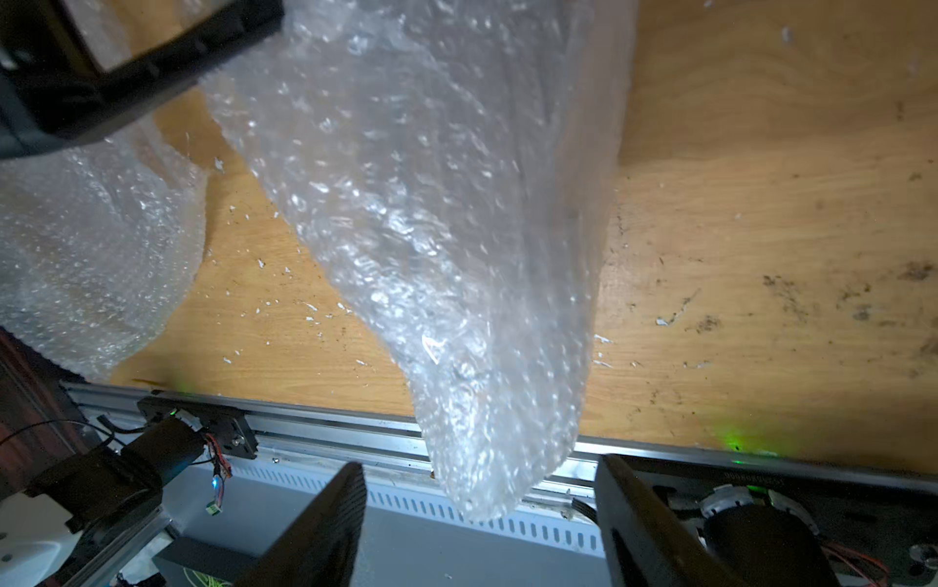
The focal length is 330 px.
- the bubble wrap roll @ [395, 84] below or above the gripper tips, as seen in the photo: above
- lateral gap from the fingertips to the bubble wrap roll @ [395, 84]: left: 2.3 centimeters
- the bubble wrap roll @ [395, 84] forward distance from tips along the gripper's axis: 4.8 centimeters
